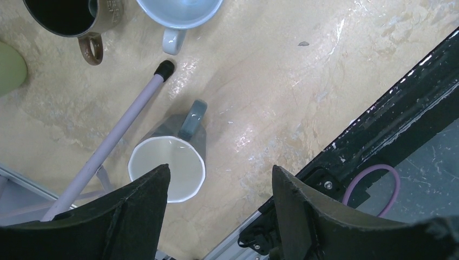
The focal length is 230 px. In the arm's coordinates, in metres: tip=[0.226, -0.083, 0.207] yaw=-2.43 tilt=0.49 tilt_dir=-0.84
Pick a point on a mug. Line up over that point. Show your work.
Mug: at (80, 19)
Where the gripper would land: (227, 101)
Gap right in the picture ≈ -0.169 m
Gap up in the picture ≈ 0.102 m
Picture right, in the arm's axes = (cos(yaw), sin(yaw)) = (cos(-2.43), sin(-2.43)) = (-0.757, -0.653)
Picture up, in the arm's axes = (-sin(yaw), cos(yaw)) = (0.653, -0.757)
Move = gap right × picture right + gap up × picture up = -0.169 × (-0.757, -0.653) + 0.102 × (0.653, -0.757) = (0.195, 0.033) m
New position = tip + move = (0.226, -0.083) + (0.195, 0.033) = (0.421, -0.050) m
Distance to move = √(0.195² + 0.033²) = 0.198 m
Lined up already (within 0.02 m)? 0.198 ≥ 0.02, so no
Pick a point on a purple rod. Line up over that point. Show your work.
Purple rod: at (155, 81)
Where the gripper would land: (227, 101)
Gap right in the picture ≈ -0.090 m
Gap up in the picture ≈ 0.032 m
Picture right, in the arm's axes = (cos(yaw), sin(yaw)) = (cos(-2.43), sin(-2.43)) = (-0.757, -0.653)
Picture up, in the arm's axes = (-sin(yaw), cos(yaw)) = (0.653, -0.757)
Move = gap right × picture right + gap up × picture up = -0.090 × (-0.757, -0.653) + 0.032 × (0.653, -0.757) = (0.089, 0.035) m
New position = tip + move = (0.226, -0.083) + (0.089, 0.035) = (0.315, -0.048) m
Distance to move = √(0.089² + 0.035²) = 0.096 m
Lined up already (within 0.02 m)? 0.096 ≥ 0.02, so no
